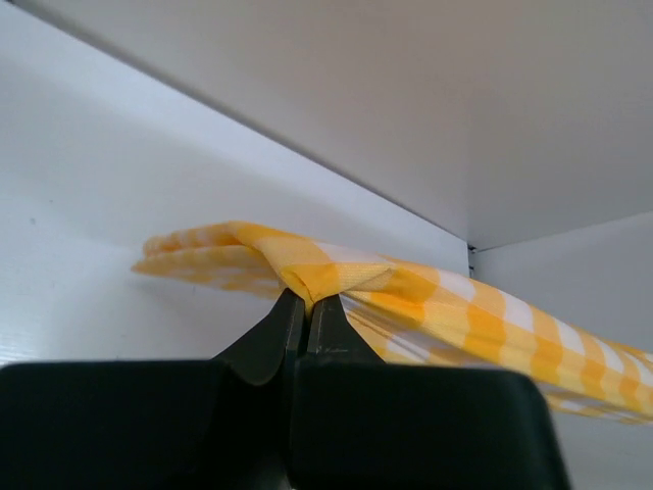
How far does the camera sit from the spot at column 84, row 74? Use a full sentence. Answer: From where the picture was taken, the spot at column 84, row 74 is about 57.5 centimetres away.
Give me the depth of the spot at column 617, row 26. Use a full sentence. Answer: The distance between the camera and the spot at column 617, row 26 comes out to 47.9 centimetres.
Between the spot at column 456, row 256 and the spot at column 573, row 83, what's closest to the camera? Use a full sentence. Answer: Looking at the spot at column 456, row 256 and the spot at column 573, row 83, what sits nearer the lens is the spot at column 573, row 83.
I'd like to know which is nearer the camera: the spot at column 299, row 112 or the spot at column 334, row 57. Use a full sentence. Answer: Of the two, the spot at column 299, row 112 and the spot at column 334, row 57, the one nearest the camera is the spot at column 334, row 57.
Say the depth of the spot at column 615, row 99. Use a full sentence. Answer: Looking through the camera, the spot at column 615, row 99 is about 58.3 centimetres away.
